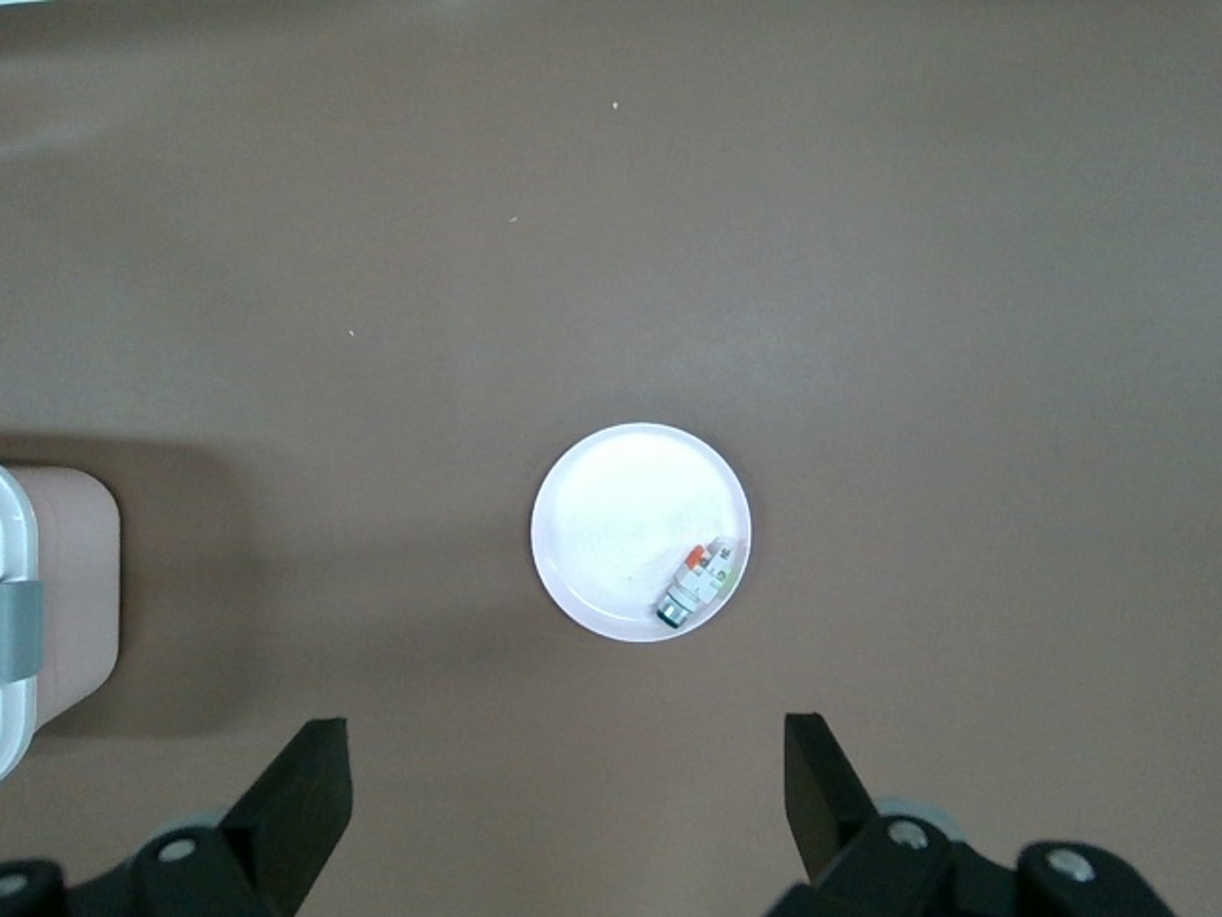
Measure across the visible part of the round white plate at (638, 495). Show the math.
Real size ≈ 18.3 cm
Edges: (531, 533), (749, 533)
Size in the image = 749 − 531 = 218 px
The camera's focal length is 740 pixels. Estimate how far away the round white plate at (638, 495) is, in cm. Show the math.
Distance = focal length × real size ÷ size in the image = 740 × 18.3 ÷ 218 = 62.1 cm
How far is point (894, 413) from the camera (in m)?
0.63
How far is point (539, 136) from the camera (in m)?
0.62
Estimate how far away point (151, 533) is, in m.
0.63
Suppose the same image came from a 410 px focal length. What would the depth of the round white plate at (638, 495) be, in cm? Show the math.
Distance = focal length × real size ÷ size in the image = 410 × 18.3 ÷ 218 = 34.4 cm
